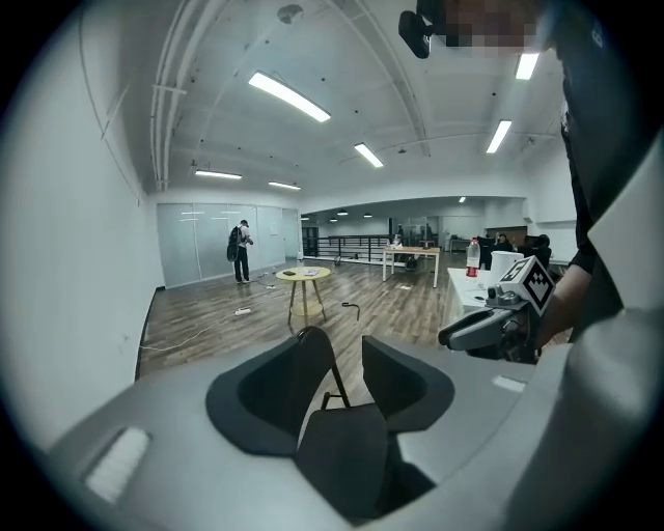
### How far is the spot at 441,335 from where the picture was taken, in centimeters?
Depth: 21.1 cm.

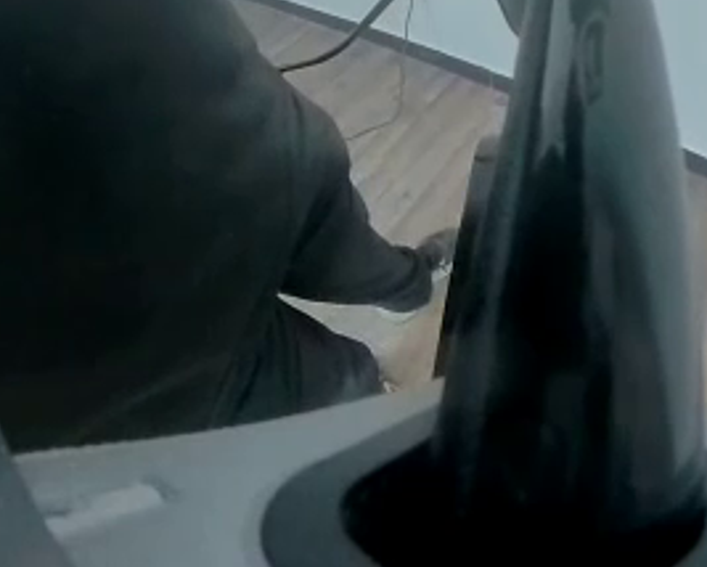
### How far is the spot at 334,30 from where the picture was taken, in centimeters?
Depth: 152.3 cm.

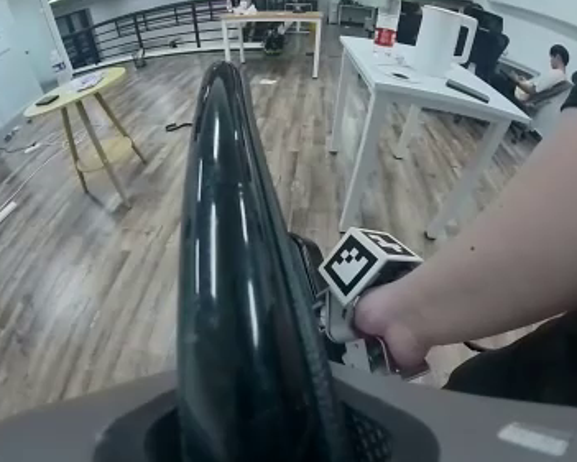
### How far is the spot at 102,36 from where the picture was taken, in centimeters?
Depth: 343.9 cm.

